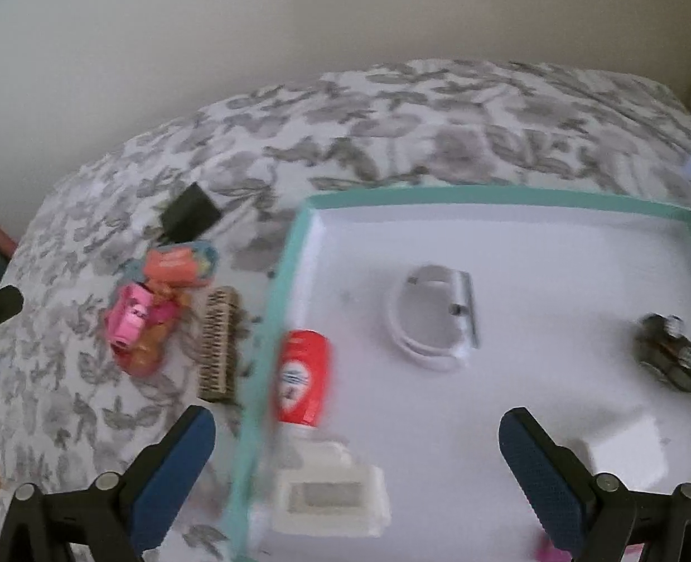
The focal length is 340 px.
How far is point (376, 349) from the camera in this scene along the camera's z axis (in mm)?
196

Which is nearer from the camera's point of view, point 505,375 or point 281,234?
point 505,375

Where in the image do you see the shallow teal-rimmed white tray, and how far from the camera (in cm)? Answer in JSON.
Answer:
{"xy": [515, 196], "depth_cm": 19.8}

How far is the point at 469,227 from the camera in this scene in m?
0.220

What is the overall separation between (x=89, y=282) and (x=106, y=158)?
0.373 m

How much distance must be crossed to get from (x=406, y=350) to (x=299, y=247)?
0.324 feet

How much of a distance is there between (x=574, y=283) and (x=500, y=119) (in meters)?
0.182

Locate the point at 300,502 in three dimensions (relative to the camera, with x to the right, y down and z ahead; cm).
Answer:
(-2.3, 10.8, 14.3)

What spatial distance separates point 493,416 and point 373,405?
66 mm

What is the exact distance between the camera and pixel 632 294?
0.537 feet

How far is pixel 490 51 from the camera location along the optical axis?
36.2cm

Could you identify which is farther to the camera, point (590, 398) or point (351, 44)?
point (351, 44)

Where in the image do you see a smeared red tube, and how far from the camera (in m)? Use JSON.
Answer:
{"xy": [304, 378], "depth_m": 0.176}

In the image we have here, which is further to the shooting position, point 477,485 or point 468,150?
point 468,150

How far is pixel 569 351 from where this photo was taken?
162 mm

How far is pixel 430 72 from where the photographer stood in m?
0.347

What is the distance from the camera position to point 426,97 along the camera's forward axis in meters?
0.317

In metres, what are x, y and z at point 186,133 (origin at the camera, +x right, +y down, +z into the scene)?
(-0.235, -0.223, 0.439)

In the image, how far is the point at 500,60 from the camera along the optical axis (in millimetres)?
336
